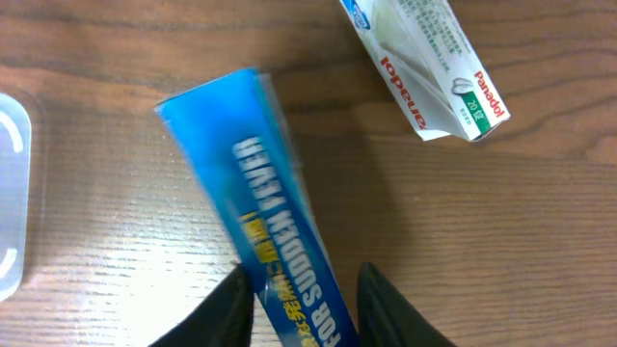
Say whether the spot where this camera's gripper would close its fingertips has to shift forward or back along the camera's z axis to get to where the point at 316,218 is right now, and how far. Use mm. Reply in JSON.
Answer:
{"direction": "forward", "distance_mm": 92}

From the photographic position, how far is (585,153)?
200 mm

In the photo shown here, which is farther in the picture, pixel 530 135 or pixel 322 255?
pixel 530 135

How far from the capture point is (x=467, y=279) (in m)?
0.198

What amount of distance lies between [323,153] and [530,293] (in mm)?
166

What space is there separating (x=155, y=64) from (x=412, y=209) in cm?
17.1

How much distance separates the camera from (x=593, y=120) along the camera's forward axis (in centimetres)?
19.8

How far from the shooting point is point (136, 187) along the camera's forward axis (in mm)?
177

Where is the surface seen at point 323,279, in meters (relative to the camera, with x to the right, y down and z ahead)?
(0.005, 0.029, 0.085)

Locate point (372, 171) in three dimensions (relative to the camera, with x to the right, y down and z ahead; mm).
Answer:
(40, -1, 188)

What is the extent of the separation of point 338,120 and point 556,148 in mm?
142

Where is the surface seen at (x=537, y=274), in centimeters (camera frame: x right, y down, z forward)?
(15.2, 6.7, 20.3)

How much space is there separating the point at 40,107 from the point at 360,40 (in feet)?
0.598

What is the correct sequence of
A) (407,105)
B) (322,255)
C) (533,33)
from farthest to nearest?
(533,33) → (407,105) → (322,255)

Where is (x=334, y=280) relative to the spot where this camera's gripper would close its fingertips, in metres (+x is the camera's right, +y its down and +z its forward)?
(0.008, -0.005, -0.008)

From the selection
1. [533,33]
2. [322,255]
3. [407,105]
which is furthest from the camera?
[533,33]

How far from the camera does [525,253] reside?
0.201 meters

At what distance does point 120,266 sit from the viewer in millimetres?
179

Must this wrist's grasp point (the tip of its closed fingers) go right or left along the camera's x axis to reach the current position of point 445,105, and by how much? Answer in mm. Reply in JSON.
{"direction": "right", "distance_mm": 63}

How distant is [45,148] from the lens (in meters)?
0.171

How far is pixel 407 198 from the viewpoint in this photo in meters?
0.191

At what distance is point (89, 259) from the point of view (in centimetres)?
17.8

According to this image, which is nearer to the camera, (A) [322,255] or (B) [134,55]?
(A) [322,255]

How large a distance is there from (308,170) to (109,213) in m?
0.116

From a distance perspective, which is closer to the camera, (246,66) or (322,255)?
(322,255)

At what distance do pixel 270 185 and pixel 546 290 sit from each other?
0.725ft

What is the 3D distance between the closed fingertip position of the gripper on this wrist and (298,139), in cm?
10.3
